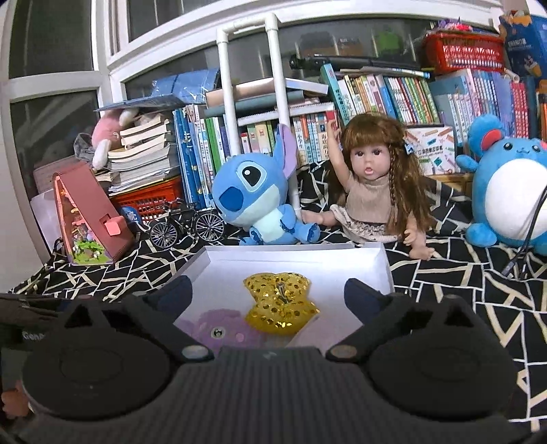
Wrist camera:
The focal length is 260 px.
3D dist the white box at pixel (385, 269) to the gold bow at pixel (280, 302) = 6 inches
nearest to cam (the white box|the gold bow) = The gold bow
